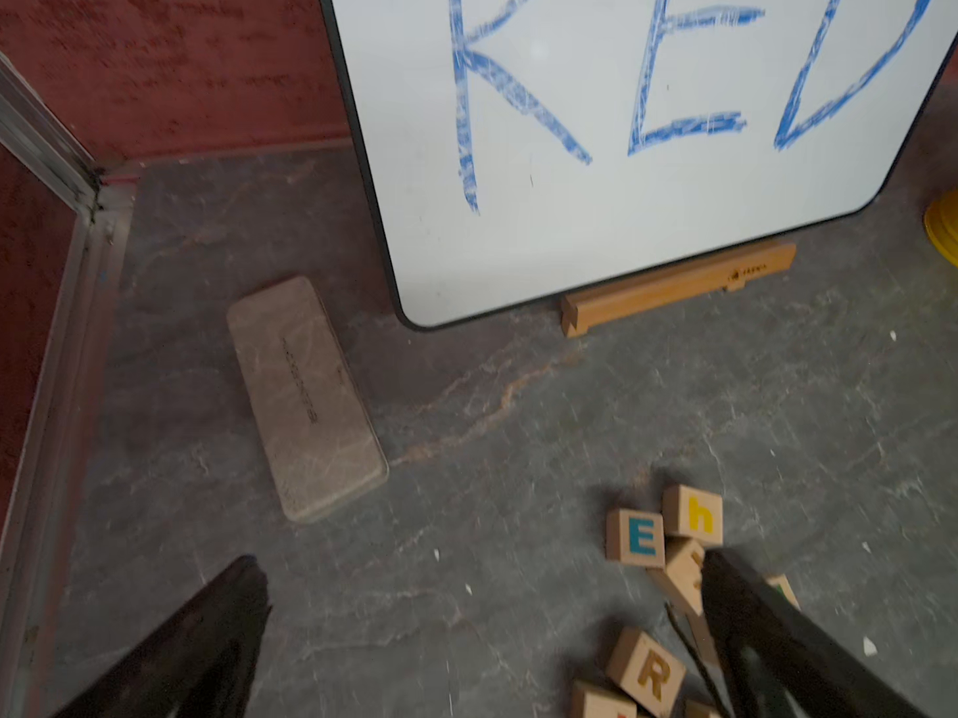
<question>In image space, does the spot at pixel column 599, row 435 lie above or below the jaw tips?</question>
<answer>The spot at pixel column 599, row 435 appears above the jaw tips in the photo.</answer>
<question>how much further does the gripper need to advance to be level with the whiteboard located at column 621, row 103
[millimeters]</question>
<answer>That'd be 225 mm.</answer>
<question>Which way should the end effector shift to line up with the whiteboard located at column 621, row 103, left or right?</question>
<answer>I'd say right.</answer>
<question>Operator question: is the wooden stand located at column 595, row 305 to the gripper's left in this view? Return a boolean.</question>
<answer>False</answer>
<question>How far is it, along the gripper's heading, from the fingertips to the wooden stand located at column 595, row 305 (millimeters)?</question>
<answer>Looks like 228 mm.</answer>
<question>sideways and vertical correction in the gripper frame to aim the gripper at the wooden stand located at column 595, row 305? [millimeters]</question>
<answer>Move the gripper 81 mm right and 46 mm down.</answer>
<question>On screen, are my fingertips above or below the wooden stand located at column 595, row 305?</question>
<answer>The fingertips appear below the wooden stand located at column 595, row 305 in the camera image.</answer>
